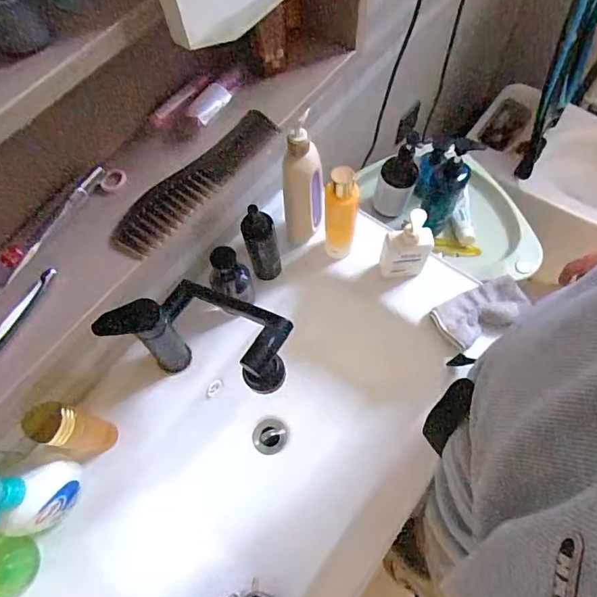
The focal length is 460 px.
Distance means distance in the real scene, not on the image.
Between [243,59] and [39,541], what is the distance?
66.2 cm

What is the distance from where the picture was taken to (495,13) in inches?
49.99

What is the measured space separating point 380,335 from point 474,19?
40.32 inches

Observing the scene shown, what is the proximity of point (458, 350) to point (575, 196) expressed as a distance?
0.862m

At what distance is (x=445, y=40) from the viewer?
1066 millimetres

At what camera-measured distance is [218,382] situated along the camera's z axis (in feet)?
2.462

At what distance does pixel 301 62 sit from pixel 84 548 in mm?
691

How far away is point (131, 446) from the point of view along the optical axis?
69.9 cm

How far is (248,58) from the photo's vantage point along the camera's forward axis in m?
0.464

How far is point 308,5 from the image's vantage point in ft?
1.430

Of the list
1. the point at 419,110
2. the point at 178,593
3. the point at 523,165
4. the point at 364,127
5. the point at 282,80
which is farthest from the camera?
the point at 523,165

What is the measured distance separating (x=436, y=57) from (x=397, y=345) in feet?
2.510

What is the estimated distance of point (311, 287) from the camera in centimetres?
75.3

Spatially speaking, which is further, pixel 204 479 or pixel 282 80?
pixel 204 479

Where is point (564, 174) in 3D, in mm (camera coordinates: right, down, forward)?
(770, -357, 1318)

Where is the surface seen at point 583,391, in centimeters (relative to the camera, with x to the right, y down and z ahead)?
(17.8, 5.8, 28.3)

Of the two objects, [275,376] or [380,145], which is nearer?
[275,376]

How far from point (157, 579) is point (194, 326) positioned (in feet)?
1.228

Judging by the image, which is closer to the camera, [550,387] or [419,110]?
[550,387]

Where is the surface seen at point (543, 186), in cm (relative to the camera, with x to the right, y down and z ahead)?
(70.2, -32.2, 130.9)

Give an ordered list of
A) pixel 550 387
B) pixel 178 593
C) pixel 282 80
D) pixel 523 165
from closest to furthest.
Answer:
pixel 550 387
pixel 282 80
pixel 178 593
pixel 523 165

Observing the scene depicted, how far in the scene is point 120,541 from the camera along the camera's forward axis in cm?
66.1

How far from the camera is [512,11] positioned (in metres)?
1.294
